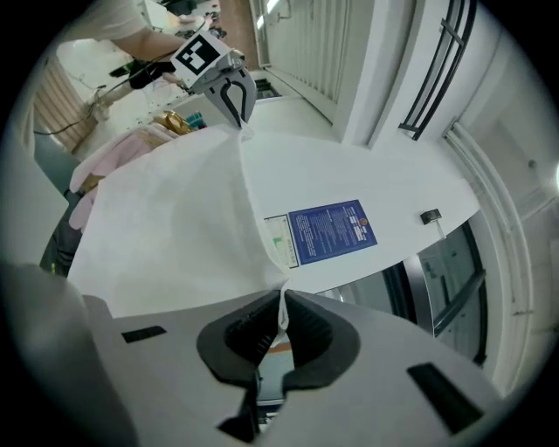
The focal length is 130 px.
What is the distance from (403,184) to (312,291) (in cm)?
109.9

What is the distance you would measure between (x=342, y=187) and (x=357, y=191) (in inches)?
4.14

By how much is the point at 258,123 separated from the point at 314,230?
1.306m

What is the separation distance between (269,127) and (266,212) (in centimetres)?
101.8

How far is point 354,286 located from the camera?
3.194 ft

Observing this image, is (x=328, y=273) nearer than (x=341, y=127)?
Yes

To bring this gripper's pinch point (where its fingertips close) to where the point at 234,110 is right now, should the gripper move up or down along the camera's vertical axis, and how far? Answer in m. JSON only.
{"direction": "up", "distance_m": 0.284}

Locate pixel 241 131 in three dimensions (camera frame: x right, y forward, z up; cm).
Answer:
(-8.6, 23.4, 19.5)

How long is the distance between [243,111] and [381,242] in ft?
2.785

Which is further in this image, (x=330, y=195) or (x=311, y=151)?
(x=311, y=151)

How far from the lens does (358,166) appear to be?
90.3 centimetres

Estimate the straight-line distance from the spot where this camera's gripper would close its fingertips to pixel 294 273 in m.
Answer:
0.541

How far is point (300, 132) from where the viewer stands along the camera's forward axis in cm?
110.1

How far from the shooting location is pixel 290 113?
1293 millimetres

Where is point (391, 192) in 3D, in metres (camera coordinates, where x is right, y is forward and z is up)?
(0.798, 0.798, 0.244)

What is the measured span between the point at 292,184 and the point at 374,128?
0.976 m

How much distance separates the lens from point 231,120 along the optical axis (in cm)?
22.1

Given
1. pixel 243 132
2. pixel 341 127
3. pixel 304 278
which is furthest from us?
pixel 341 127

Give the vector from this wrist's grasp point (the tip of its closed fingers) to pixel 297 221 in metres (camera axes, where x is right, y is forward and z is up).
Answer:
(0.085, 0.608, 0.076)

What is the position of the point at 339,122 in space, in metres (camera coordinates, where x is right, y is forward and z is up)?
(0.504, 0.959, 0.925)

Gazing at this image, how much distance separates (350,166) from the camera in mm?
901

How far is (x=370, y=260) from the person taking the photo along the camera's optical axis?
2.045ft

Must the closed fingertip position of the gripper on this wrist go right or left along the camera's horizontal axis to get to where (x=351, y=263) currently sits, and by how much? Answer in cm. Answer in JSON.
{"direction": "right", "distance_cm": 35.8}

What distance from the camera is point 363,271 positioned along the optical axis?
604mm

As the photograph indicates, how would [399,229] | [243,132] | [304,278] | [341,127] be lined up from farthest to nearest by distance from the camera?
[341,127] > [399,229] > [304,278] > [243,132]

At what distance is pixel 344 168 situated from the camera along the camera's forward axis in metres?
0.887
